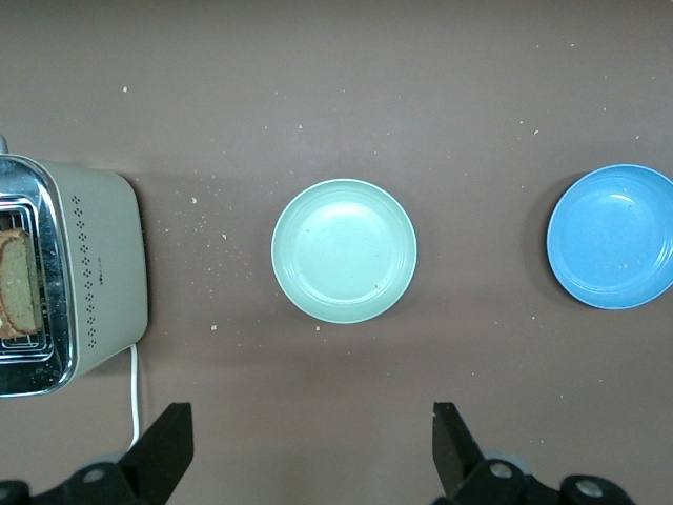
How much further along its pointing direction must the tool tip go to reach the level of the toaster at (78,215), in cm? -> about 27.6 cm
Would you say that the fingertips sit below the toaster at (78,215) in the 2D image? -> yes
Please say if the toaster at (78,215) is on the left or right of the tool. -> left
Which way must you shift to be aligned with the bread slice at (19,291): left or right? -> left
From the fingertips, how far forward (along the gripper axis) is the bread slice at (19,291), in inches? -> about 9.0 in
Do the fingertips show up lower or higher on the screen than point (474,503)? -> higher
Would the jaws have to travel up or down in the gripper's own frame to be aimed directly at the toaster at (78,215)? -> up
